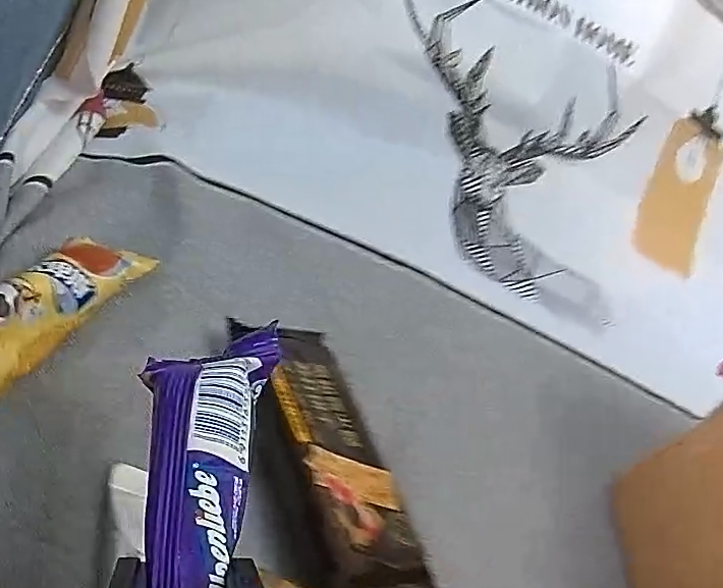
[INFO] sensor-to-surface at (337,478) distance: 25.2 cm
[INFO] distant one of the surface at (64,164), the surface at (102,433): the surface at (64,164)
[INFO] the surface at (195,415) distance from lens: 14.4 cm
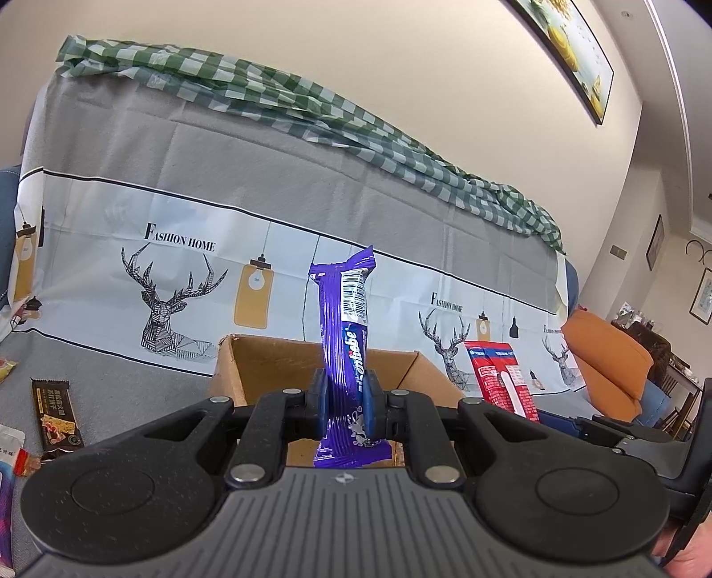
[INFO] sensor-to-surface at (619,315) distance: 245.9 cm
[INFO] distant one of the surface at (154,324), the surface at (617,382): the surface at (617,382)
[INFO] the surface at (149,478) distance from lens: 5.1 cm
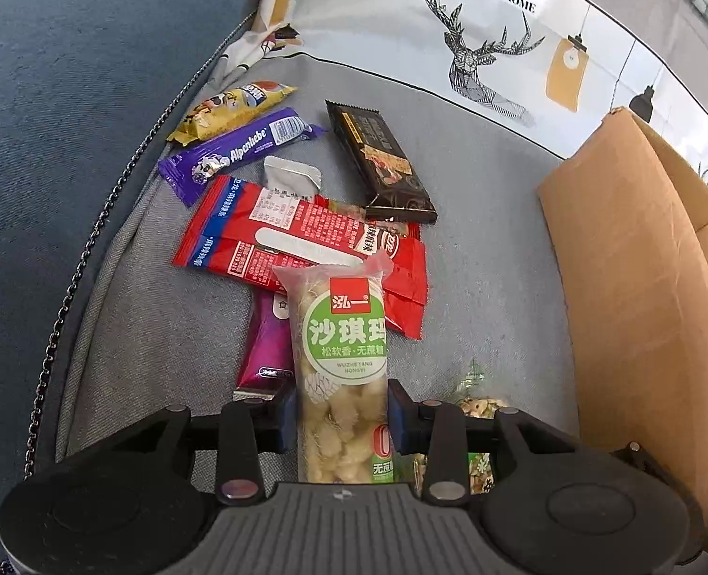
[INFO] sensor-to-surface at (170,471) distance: 5.9 cm
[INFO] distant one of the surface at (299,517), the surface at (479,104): the surface at (479,104)
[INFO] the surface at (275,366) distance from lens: 16.3 cm
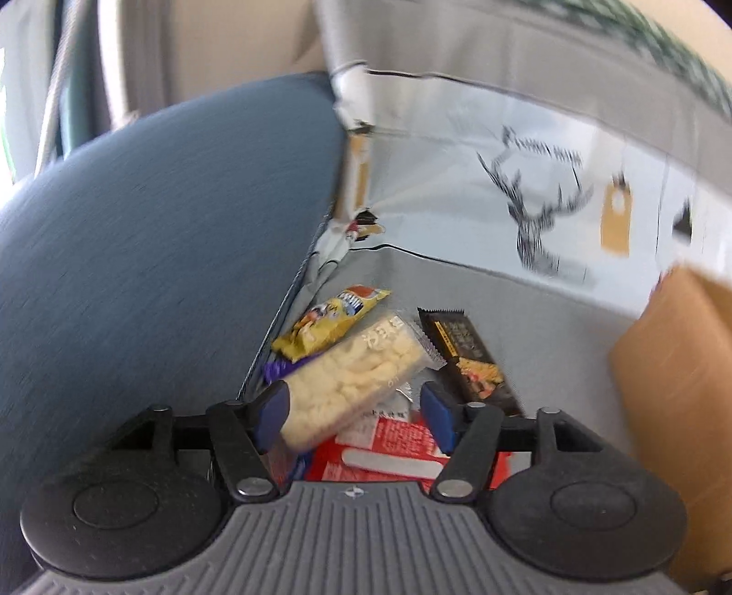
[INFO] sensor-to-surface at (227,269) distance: 16.1 cm
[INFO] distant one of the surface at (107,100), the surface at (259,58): the surface at (259,58)
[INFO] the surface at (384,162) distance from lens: 44.5 cm
